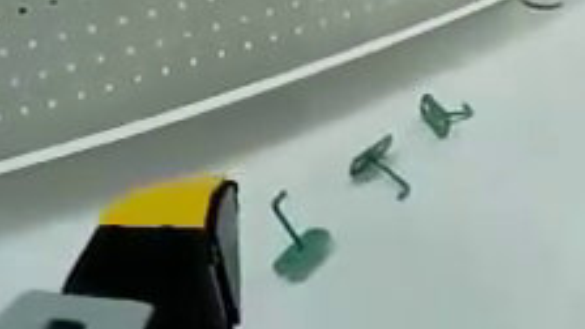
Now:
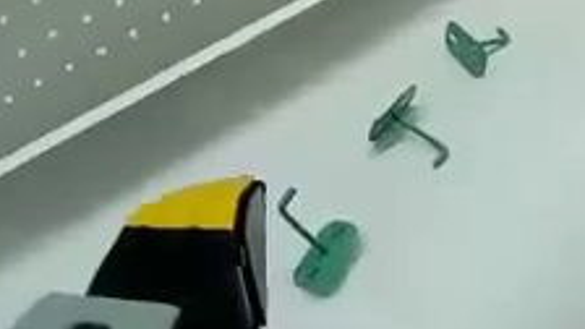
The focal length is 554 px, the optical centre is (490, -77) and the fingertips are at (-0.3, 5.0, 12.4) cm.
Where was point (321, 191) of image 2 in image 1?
[304, 208]
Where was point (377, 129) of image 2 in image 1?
[356, 166]
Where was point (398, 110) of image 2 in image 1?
[375, 154]
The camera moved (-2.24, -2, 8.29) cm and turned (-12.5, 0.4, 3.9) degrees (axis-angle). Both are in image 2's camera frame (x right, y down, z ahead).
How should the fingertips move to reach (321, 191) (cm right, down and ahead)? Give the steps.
In image 1: (304, 208)
Lens distortion: too large to triangulate
Depth by eye ~ 26.6 cm
Right of the camera ~ -9.2 cm
Down from the camera ~ 14.6 cm
Offset = (right, down, depth) - fingertips = (-9.2, 14.6, 26.6) - (-0.3, 5.0, 12.4) = (-8.9, 9.6, 14.2) cm
Between the fingers? no
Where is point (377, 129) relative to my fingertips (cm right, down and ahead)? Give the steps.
In image 1: (356, 166)
Lens distortion: too large to triangulate
Depth by eye ~ 29.3 cm
Right of the camera ~ -6.4 cm
Down from the camera ~ 11.6 cm
Offset = (right, down, depth) - fingertips = (-6.4, 11.6, 29.3) - (-0.3, 5.0, 12.4) = (-6.1, 6.6, 16.9) cm
Between the fingers? no
